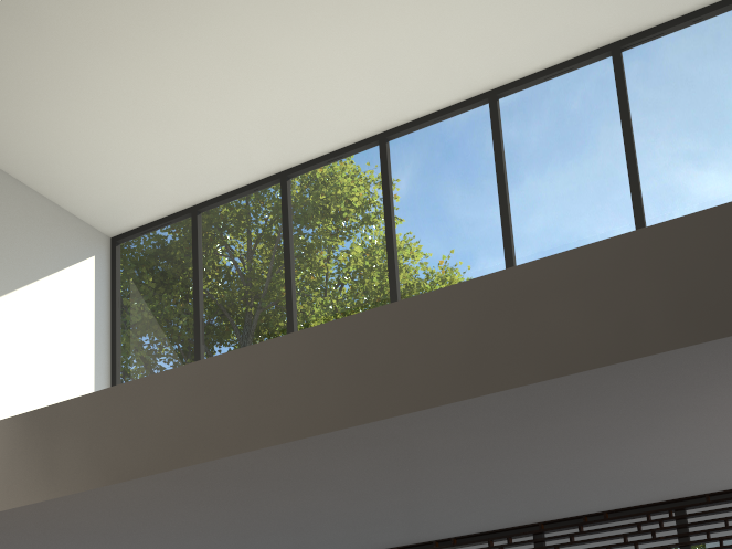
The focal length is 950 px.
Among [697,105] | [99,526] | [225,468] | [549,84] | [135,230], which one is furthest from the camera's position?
[135,230]

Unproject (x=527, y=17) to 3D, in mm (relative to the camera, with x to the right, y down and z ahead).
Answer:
(1023, -1559, 6662)

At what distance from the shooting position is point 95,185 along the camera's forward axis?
7.94 m

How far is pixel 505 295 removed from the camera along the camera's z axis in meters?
3.86

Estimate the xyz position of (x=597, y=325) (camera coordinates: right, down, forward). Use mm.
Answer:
(864, 186, 3617)

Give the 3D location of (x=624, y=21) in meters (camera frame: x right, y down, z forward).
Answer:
(1.66, -1.56, 6.74)

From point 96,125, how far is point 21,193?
0.98 metres

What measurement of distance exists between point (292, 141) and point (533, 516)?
11.5 ft

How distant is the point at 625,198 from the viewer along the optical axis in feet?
21.1

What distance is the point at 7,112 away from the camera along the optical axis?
23.5 ft

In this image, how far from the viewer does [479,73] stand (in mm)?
7088

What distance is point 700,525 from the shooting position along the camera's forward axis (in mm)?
5270

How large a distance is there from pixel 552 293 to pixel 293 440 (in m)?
1.24

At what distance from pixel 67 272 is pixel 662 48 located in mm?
4703

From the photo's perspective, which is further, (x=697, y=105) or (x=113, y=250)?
(x=113, y=250)

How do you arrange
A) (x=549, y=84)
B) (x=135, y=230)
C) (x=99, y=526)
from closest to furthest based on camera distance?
(x=99, y=526)
(x=549, y=84)
(x=135, y=230)

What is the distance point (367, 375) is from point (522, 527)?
228cm

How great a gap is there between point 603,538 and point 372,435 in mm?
2145

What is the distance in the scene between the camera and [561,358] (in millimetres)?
3632

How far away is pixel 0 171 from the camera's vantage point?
7686mm

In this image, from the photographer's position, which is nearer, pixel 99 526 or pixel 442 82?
pixel 99 526

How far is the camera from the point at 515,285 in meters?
3.86

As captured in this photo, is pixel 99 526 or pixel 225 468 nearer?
pixel 225 468
